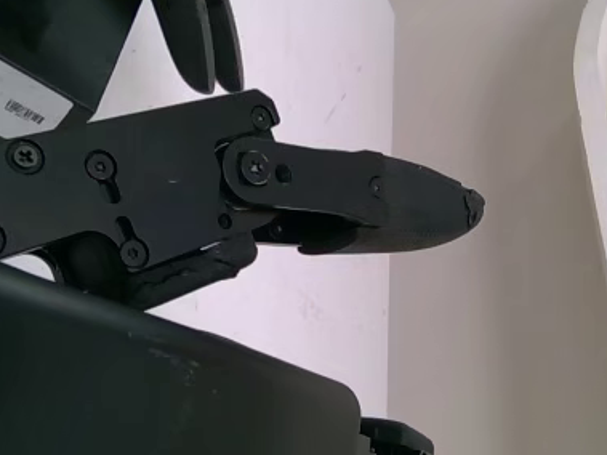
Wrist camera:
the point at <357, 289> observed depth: 67.0 centimetres
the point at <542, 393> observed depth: 63.5 centimetres
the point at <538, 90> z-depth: 80.1 centimetres
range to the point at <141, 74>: 39.7 centimetres
